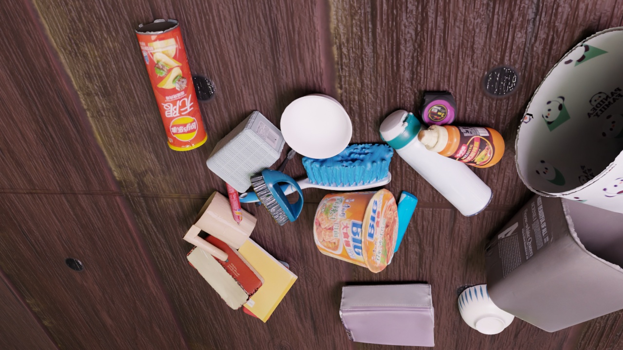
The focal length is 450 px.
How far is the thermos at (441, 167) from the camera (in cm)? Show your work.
Edge pixels: (386, 116), (483, 209)
True size across the view ≈ 22.9 cm
Size in the image = √((483 − 386)² + (209 − 116)²) = 134 px
Depth = focal length × true size ÷ size in the image = 450 × 22.9 ÷ 134 = 76.9 cm
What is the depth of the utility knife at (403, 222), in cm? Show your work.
Edge pixels: (413, 194), (393, 252)
True size across the view ≈ 12.1 cm
Size in the image = √((413 − 393)² + (252 − 194)²) = 61 px
Depth = focal length × true size ÷ size in the image = 450 × 12.1 ÷ 61 = 89.3 cm
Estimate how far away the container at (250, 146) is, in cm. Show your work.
Edge pixels: (220, 178), (275, 125)
True size across the view ≈ 13.6 cm
Size in the image = √((275 − 220)² + (178 − 125)²) = 76 px
Depth = focal length × true size ÷ size in the image = 450 × 13.6 ÷ 76 = 80.5 cm
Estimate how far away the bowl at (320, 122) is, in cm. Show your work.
Edge pixels: (279, 127), (352, 127)
True size across the view ≈ 12.2 cm
Size in the image = 352 − 279 = 73 px
Depth = focal length × true size ÷ size in the image = 450 × 12.2 ÷ 73 = 75.2 cm
